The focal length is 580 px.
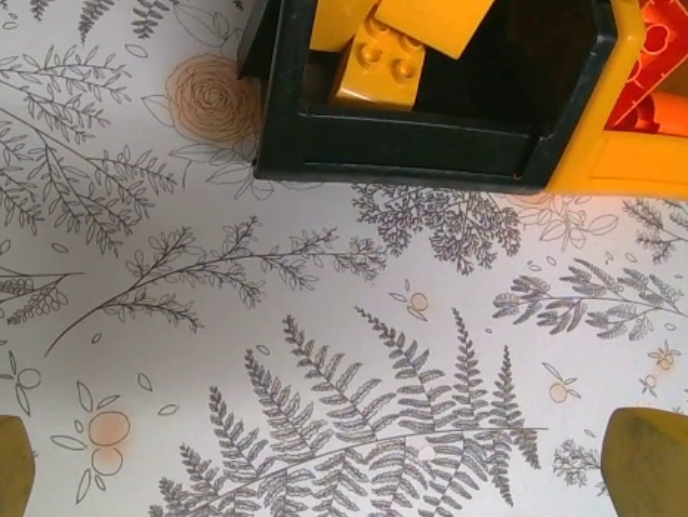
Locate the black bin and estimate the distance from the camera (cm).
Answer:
[419, 145], 20.3 cm

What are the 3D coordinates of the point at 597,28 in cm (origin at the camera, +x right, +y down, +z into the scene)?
(8.6, -7.8, 19.6)

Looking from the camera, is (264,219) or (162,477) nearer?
(162,477)

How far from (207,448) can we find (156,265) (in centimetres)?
6.6

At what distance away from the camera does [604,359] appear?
0.267 m

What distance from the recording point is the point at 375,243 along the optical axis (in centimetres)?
23.9

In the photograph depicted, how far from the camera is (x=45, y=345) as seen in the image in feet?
0.608

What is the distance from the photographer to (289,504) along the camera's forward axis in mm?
203

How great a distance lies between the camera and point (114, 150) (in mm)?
208

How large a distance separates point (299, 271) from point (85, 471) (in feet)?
0.329

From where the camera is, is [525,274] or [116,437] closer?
[116,437]

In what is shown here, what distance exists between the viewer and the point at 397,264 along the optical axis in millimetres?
240

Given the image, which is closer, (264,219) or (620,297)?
(264,219)

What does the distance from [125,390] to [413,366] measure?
0.357ft

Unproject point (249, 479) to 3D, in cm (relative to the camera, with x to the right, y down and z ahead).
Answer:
(-3.3, 7.6, 20.0)

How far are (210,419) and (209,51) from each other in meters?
0.145

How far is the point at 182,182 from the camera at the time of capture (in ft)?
0.704

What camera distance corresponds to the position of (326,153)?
193mm

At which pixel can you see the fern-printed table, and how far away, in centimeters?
(123,243), 20.2 centimeters
